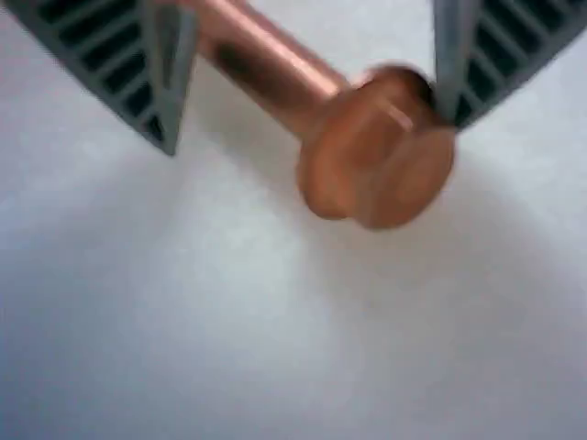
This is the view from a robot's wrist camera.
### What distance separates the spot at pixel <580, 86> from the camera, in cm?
10.0

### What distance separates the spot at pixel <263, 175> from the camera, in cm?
11.9

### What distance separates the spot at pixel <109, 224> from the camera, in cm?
13.5

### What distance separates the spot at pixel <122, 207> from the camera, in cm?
13.1

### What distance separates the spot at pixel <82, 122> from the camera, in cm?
11.9

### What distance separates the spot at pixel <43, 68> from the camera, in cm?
11.3

